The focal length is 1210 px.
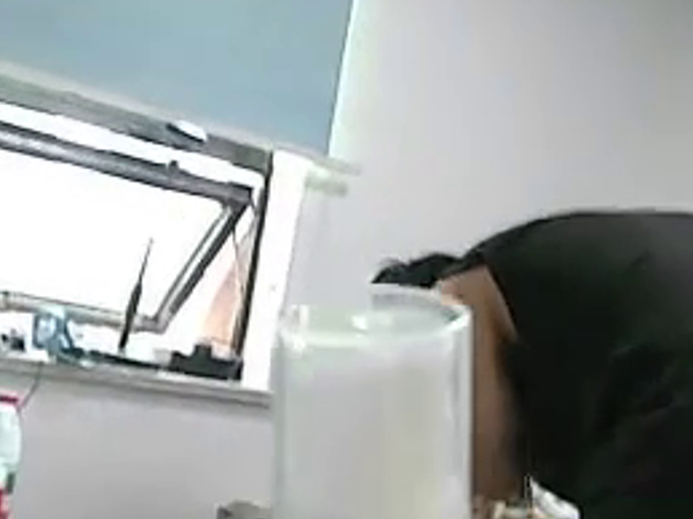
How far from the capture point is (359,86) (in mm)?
2576

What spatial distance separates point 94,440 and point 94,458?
37mm

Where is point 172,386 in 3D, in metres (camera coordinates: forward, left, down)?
(2.438, 0.350, 0.257)

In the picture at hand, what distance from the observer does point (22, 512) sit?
2277 millimetres

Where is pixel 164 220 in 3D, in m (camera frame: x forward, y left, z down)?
(2.432, 0.363, -0.077)

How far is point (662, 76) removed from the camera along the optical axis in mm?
3060

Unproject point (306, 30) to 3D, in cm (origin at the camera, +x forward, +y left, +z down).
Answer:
(238.6, 7.8, -44.6)

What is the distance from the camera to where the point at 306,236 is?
2.520 metres

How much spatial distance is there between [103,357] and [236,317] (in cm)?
28.6

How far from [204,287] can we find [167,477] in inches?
15.62

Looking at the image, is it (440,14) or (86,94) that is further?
(440,14)

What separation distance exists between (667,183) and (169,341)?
141.4 centimetres

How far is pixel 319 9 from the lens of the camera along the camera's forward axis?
2.399 meters

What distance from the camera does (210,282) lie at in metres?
2.470

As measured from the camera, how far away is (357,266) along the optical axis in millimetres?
2584

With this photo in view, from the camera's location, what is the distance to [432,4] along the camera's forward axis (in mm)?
2675

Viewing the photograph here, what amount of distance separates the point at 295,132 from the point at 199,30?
0.267 m

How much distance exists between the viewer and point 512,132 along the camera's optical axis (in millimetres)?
2807

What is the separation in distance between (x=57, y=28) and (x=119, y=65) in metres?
0.122
